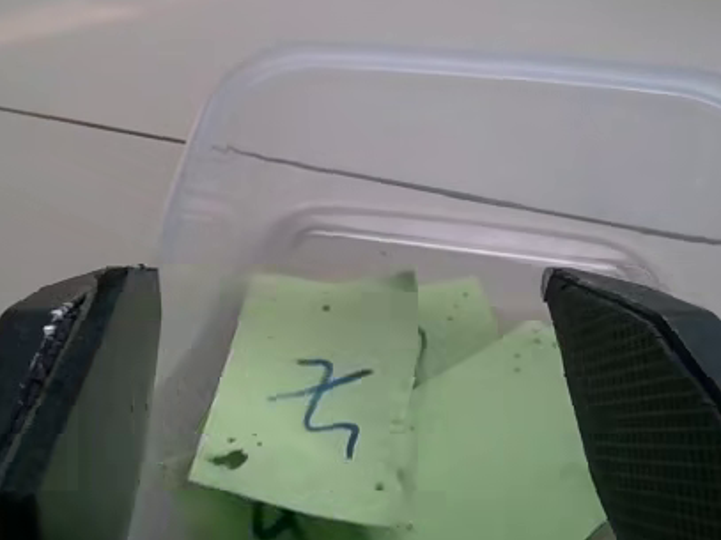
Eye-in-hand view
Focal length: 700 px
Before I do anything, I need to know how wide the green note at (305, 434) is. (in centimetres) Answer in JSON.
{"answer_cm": 4.3}
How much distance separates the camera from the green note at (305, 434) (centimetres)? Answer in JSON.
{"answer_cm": 15.3}
